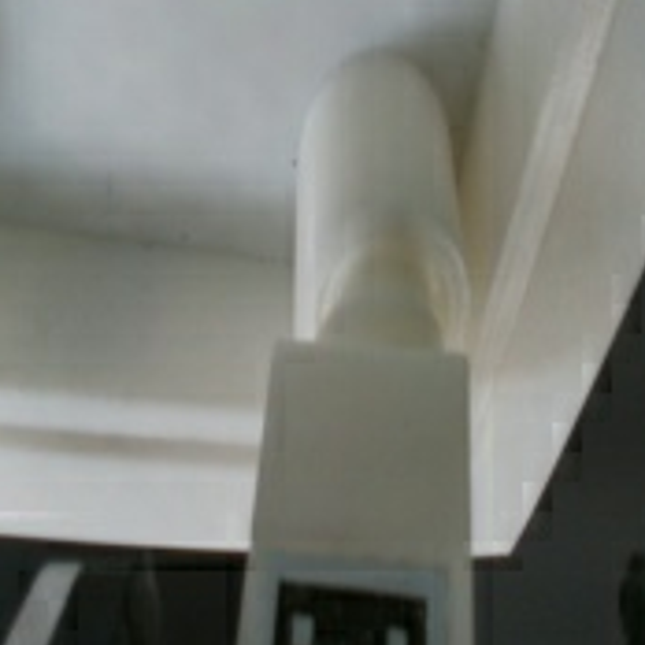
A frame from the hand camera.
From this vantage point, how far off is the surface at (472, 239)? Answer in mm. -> 117
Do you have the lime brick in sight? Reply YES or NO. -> NO
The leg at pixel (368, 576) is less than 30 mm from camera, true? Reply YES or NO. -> NO
